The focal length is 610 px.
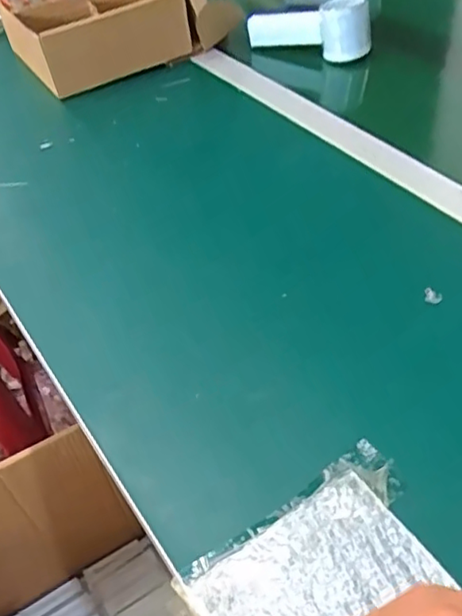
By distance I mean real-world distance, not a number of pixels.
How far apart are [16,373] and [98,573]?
55.4 cm

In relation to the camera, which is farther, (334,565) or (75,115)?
(75,115)

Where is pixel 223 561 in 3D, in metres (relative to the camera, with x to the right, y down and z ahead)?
(-0.004, 0.139, 0.325)

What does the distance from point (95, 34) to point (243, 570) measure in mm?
599

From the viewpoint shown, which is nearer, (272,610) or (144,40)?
(272,610)

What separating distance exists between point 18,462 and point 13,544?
0.163 metres

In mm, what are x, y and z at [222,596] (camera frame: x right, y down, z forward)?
(-4, 152, 310)

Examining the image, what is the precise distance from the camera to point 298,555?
321 mm

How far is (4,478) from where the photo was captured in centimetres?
76.5

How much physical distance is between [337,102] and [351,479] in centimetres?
60.1

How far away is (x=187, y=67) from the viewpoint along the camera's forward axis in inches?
29.89

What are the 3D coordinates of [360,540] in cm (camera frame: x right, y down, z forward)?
(7.1, 12.7, 32.3)

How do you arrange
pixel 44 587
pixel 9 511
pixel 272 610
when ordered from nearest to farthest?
pixel 272 610 < pixel 9 511 < pixel 44 587

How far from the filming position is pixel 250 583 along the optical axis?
314mm

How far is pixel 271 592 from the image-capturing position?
30.9 centimetres

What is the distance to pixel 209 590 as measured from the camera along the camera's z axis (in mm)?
314

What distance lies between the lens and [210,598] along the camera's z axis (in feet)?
1.021

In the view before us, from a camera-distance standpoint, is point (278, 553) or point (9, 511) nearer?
point (278, 553)

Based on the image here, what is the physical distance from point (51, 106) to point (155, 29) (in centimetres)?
15.2

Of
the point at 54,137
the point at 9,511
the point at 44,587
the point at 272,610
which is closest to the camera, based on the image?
the point at 272,610

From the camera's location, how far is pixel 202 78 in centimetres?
73.2

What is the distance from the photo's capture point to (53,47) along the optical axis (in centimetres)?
70.5

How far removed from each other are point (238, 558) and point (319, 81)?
0.667m
